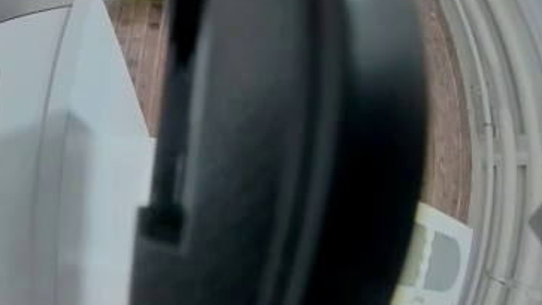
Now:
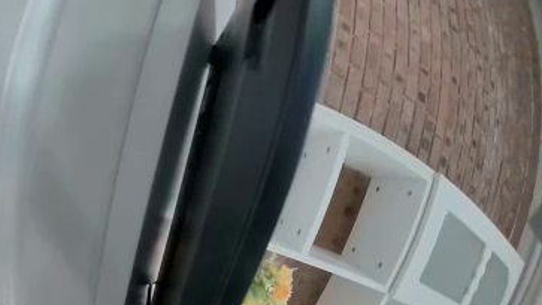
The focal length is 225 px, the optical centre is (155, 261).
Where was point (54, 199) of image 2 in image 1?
[5, 301]
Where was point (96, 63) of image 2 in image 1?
[12, 213]
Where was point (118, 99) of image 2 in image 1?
[30, 238]
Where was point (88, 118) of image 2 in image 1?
[15, 251]
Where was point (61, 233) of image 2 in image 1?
out of view
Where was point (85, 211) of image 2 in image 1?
out of view
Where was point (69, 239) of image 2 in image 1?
out of view
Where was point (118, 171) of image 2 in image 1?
[39, 283]
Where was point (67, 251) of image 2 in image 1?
out of view
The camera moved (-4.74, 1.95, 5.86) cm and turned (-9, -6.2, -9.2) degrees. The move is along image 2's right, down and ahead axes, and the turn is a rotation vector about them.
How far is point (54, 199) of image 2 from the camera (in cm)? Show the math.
In image 1: (5, 301)
Lens distortion: too large to triangulate
Depth ≈ 10.4 cm
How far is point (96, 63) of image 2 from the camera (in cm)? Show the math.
In image 1: (12, 213)
Lens distortion: too large to triangulate
Depth ≈ 7.9 cm
